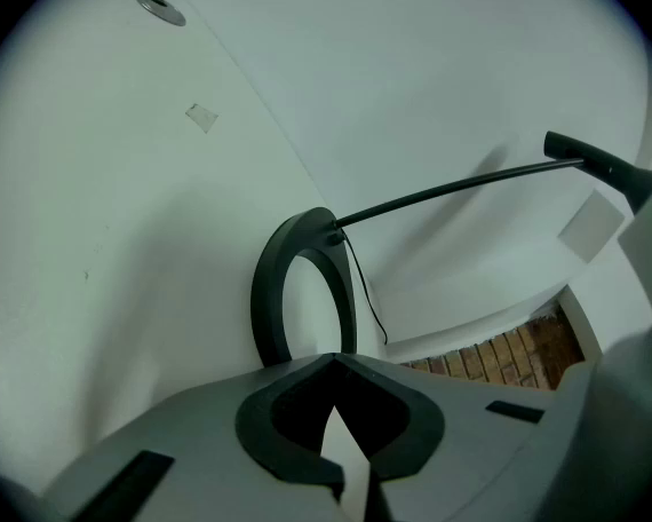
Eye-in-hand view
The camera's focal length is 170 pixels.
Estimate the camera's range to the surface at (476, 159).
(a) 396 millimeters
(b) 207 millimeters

b

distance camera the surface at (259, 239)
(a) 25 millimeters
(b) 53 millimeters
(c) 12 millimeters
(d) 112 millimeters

d

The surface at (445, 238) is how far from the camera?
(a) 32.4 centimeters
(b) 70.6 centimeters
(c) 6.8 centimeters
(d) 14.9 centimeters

a

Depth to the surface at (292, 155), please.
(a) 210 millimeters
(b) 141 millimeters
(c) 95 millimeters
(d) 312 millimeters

a

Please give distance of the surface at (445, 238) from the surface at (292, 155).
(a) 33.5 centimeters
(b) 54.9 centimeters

a

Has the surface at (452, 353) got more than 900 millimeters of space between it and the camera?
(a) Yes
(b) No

b

